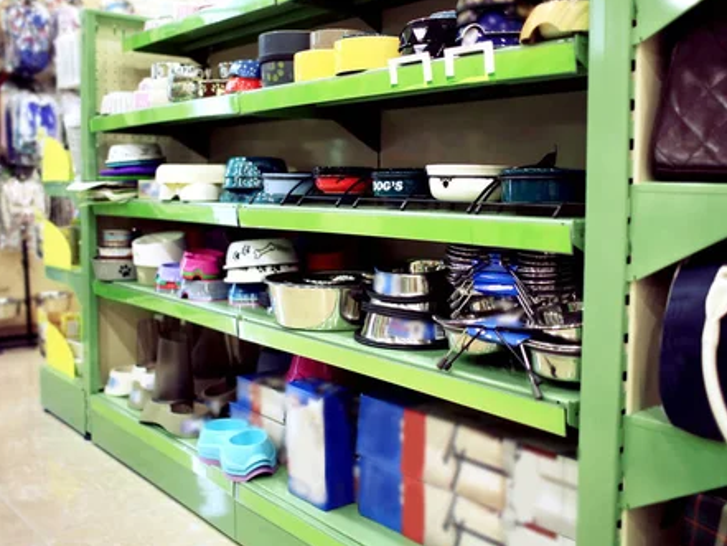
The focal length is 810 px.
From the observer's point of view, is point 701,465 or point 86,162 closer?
point 701,465

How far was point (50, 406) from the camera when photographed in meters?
4.14

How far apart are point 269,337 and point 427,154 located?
801mm

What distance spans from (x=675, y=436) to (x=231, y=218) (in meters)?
1.67

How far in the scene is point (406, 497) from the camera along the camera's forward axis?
217cm

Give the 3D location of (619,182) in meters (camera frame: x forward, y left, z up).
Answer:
(1.49, -0.47, 0.17)

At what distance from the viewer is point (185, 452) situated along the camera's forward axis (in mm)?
2900

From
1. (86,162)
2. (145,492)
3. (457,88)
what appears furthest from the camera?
(86,162)

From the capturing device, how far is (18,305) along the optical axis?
6.28 metres

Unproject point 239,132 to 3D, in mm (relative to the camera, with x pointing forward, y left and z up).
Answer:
(3668, 556, 631)

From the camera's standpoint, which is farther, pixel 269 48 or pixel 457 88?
pixel 269 48

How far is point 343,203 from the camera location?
241 centimetres

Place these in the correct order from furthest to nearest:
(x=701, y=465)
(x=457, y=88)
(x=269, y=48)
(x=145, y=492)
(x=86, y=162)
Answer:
(x=86, y=162)
(x=145, y=492)
(x=269, y=48)
(x=457, y=88)
(x=701, y=465)

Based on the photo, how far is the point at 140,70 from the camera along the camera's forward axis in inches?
149

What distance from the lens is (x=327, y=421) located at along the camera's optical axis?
2336mm

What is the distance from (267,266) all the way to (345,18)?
3.09 feet

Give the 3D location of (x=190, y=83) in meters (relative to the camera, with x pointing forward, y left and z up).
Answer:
(2.96, 0.63, 0.69)

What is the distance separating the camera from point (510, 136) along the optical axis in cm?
241

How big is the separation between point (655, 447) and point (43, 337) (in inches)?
159

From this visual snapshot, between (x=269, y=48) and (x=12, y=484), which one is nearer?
(x=269, y=48)

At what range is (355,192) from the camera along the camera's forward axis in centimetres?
241

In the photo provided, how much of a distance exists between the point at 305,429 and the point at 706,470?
1.26 metres

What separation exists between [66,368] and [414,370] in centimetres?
260
